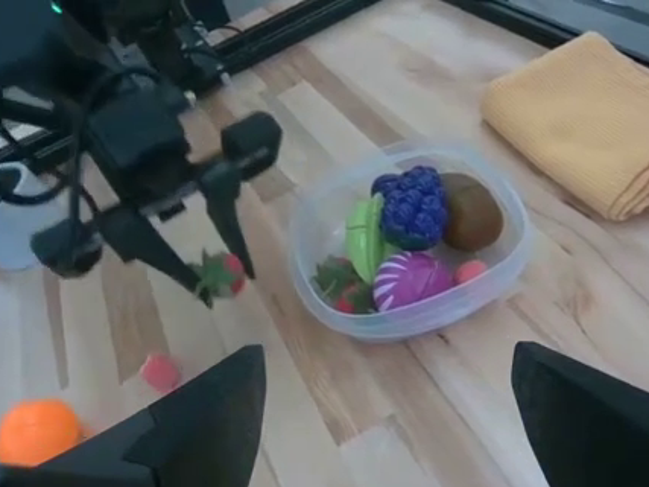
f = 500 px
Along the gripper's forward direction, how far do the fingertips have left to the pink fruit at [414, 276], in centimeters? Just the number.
21.2

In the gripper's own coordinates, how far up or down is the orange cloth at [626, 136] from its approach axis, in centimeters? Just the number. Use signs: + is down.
-2.4

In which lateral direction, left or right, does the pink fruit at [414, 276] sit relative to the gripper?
right

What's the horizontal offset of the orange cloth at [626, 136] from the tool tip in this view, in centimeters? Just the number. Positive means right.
+21.4

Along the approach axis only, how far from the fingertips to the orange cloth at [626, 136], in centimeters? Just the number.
31.1

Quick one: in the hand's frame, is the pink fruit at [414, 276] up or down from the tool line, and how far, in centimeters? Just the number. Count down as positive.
+5.9

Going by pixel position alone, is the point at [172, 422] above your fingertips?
no

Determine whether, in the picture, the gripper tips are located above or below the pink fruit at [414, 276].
below

